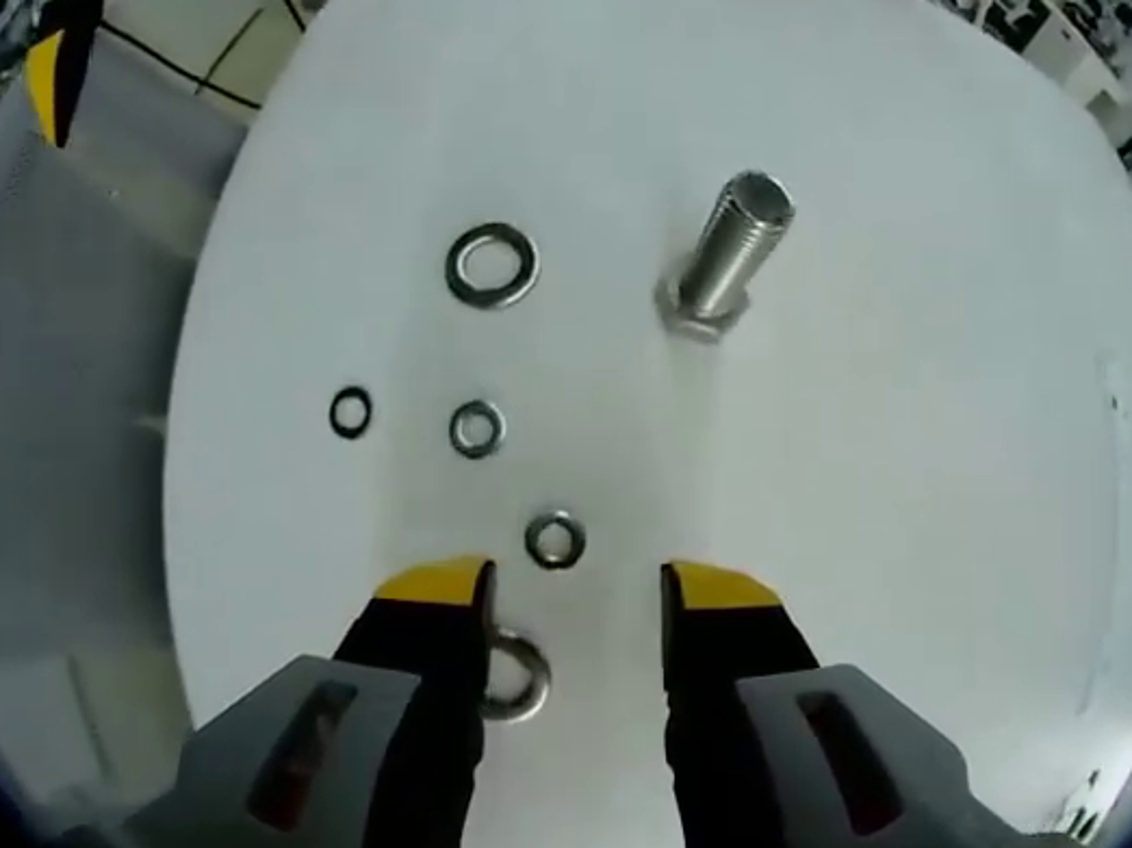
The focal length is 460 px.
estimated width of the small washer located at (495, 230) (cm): 3.4
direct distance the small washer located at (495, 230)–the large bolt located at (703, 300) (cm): 8.1
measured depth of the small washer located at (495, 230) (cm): 16.8
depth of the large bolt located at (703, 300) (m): 0.138
